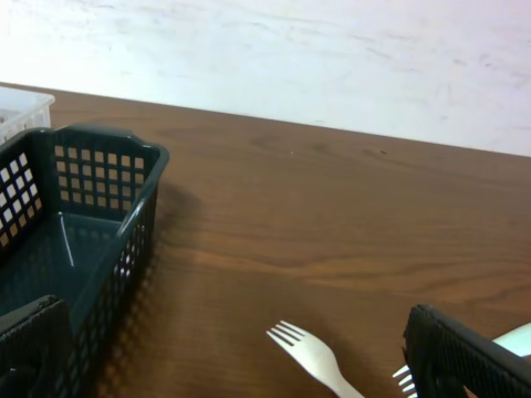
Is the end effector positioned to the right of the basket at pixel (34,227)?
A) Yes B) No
A) Yes
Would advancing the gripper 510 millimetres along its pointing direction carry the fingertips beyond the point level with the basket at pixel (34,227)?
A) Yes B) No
A) Yes
